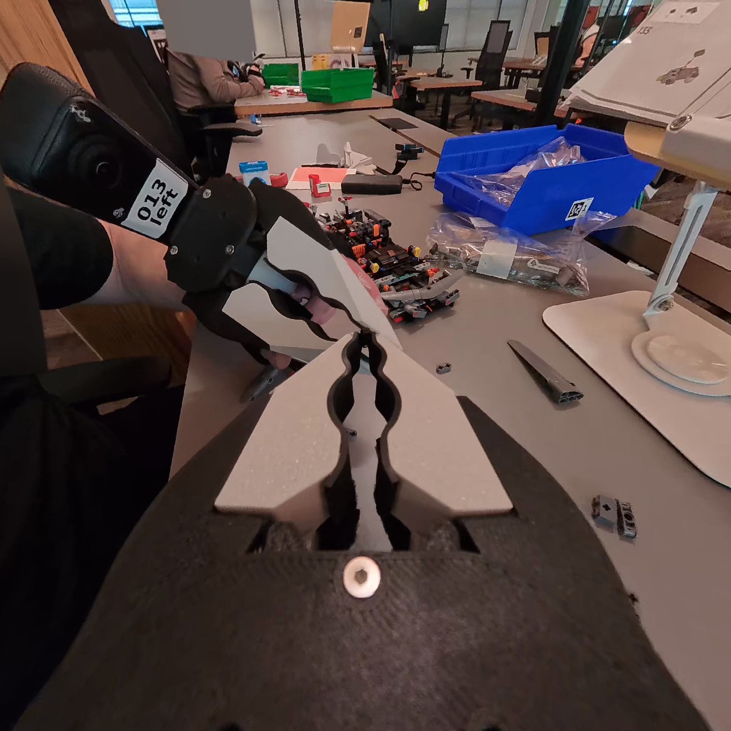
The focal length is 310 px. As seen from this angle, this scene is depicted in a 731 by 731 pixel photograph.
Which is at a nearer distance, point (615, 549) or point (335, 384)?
point (335, 384)

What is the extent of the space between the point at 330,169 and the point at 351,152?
0.089 m

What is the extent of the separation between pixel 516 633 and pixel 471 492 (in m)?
0.025

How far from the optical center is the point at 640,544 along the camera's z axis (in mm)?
197

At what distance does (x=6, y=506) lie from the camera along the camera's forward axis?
0.656 feet

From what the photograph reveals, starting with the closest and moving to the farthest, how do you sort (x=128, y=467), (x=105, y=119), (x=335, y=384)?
(x=335, y=384) < (x=105, y=119) < (x=128, y=467)

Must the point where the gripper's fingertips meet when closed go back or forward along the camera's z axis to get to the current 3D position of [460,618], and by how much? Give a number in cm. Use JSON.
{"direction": "back", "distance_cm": 10.7}

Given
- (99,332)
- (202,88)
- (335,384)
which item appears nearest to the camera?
(335,384)

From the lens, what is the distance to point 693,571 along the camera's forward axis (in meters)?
0.186

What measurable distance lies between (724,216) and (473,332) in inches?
137.49

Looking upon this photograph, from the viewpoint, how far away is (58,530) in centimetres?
22.1

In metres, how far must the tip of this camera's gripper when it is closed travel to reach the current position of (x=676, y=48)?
0.388

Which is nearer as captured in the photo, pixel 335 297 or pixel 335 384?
pixel 335 384

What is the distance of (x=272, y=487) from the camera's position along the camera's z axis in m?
0.067

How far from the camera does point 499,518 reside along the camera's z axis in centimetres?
6.2

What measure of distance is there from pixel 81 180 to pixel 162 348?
2.012 ft

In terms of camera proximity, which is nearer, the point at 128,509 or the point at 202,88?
the point at 128,509

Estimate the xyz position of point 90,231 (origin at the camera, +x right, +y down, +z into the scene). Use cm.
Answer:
(-27.4, -13.3, 30.5)

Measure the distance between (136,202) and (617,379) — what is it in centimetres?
38.9

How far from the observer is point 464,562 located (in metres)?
0.051

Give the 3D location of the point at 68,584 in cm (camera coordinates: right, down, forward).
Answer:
(-20.9, 15.5, 21.6)

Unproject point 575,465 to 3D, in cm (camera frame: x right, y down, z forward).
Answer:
(16.0, 7.6, 23.4)

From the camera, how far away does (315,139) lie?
3.520 feet

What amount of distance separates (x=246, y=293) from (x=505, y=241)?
38.6cm

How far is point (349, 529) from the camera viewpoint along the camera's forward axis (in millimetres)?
207

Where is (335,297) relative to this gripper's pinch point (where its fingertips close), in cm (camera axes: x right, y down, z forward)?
(-1.6, -2.1, 0.8)

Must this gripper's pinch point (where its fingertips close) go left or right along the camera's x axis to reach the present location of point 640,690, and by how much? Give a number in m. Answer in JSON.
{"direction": "right", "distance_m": 0.035}
